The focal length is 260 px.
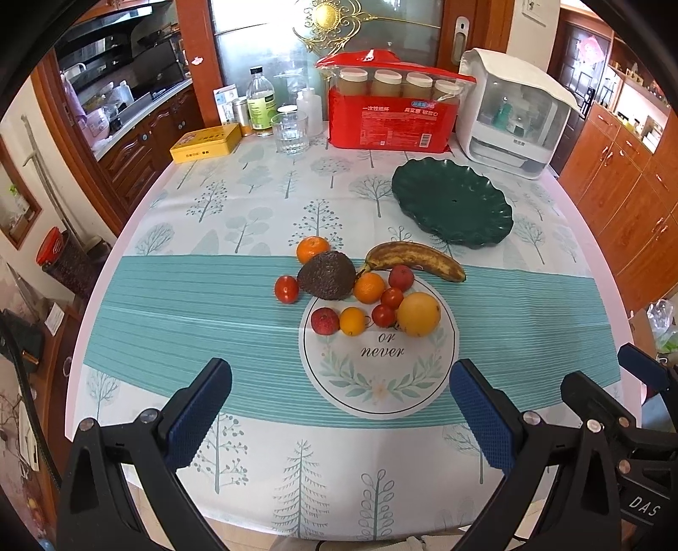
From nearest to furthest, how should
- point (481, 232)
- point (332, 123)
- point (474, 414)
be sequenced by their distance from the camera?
point (474, 414), point (481, 232), point (332, 123)

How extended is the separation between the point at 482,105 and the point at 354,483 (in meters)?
0.716

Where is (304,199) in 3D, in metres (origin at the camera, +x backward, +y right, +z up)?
(-0.447, -0.058, 0.156)

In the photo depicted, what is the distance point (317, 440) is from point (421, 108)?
606mm

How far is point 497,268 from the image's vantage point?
1.215 ft

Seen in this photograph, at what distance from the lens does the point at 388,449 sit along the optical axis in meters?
0.246

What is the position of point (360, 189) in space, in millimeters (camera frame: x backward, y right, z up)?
(-462, 44, 181)

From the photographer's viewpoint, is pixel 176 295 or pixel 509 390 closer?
pixel 509 390

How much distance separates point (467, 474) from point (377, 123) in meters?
0.627

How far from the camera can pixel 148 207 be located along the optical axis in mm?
467

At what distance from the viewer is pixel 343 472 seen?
23.3cm

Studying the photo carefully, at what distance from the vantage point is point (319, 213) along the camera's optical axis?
428 millimetres

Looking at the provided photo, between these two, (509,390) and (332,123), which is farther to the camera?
(332,123)

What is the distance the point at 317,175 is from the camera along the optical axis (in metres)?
0.487

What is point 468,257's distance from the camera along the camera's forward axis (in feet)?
1.249

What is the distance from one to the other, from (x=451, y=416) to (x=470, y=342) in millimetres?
102

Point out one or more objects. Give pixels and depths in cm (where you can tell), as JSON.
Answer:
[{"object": "white covered appliance", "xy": [515, 115], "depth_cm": 40.0}, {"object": "empty dark green scalloped plate", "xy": [451, 208], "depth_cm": 42.9}, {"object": "glass", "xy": [290, 132]}, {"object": "yellow tin", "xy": [207, 144], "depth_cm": 52.2}, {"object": "spotted banana", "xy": [418, 260], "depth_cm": 34.4}, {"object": "dark avocado", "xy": [326, 276], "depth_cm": 30.4}]

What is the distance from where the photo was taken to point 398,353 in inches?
12.02
